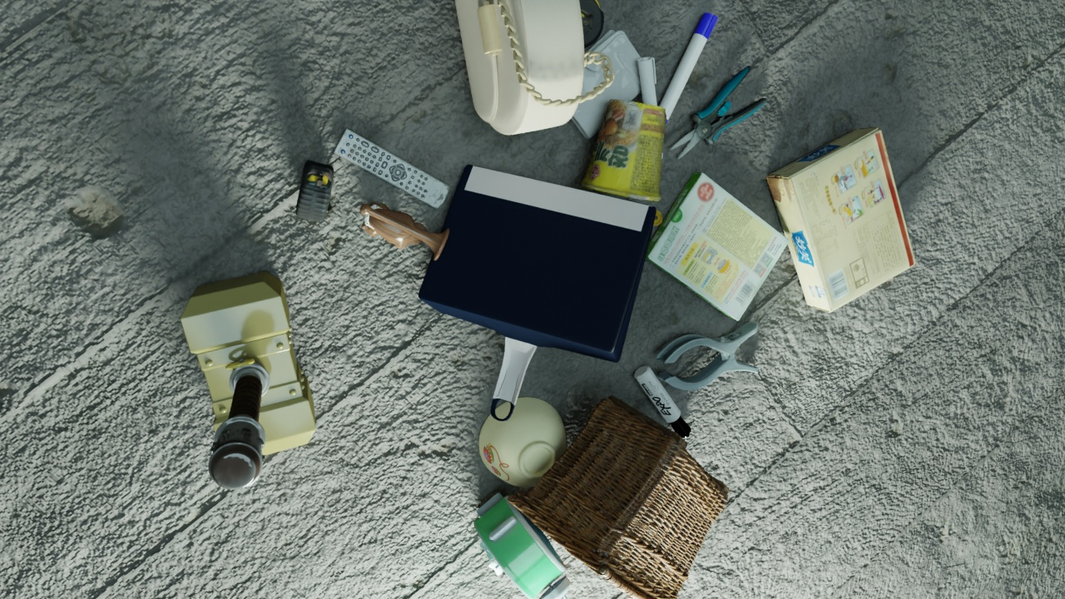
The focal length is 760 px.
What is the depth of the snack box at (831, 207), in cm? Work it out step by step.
Opposite edges: (820, 147), (867, 292)
Real size across the view ≈ 21.0 cm
Size in the image = √((867 − 820)² + (292 − 147)²) = 152 px
Depth = focal length × real size / size in the image = 760 × 21.0 / 152 = 105.0 cm
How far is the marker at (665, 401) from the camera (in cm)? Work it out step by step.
Opposite edges: (638, 367), (688, 436)
Real size across the view ≈ 11.7 cm
Size in the image = √((688 − 638)² + (436 − 367)²) = 85 px
Depth = focal length × real size / size in the image = 760 × 11.7 / 85 = 104.6 cm
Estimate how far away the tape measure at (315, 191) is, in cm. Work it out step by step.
Opposite edges: (319, 162), (310, 222)
Real size across the view ≈ 6.6 cm
Size in the image = √((319 − 310)² + (222 − 162)²) = 61 px
Depth = focal length × real size / size in the image = 760 × 6.6 / 61 = 82.2 cm
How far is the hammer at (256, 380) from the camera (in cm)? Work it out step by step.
Opposite edges: (212, 281), (251, 484)
Real size across the view ≈ 19.9 cm
Size in the image = √((251 − 212)² + (484 − 281)²) = 207 px
Depth = focal length × real size / size in the image = 760 × 19.9 / 207 = 73.1 cm
